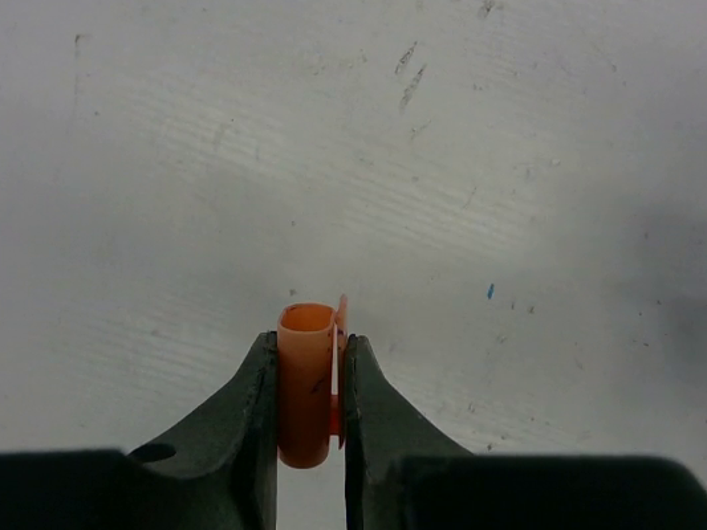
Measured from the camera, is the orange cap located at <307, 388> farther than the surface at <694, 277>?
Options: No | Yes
No
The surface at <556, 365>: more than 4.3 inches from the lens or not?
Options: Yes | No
Yes
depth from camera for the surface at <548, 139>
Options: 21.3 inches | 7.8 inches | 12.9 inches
7.8 inches
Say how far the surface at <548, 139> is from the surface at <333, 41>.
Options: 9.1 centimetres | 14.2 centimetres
9.1 centimetres
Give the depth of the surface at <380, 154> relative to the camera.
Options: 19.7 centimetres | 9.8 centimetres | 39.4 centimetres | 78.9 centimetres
19.7 centimetres
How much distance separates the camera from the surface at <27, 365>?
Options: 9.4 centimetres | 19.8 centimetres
19.8 centimetres
